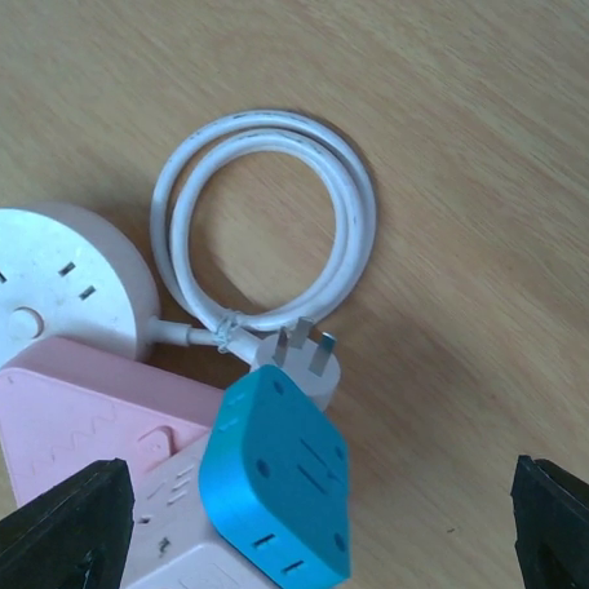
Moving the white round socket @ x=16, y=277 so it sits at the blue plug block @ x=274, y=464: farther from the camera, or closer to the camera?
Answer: closer
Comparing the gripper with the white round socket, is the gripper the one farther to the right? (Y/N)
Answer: Y
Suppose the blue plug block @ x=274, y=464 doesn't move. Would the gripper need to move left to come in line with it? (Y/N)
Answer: Y
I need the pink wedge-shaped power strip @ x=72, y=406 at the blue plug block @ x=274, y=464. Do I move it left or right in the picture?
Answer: right
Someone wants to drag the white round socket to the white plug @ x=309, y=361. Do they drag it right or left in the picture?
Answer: right
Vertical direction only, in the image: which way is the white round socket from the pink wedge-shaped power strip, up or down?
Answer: up
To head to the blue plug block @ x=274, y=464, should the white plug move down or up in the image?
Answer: down
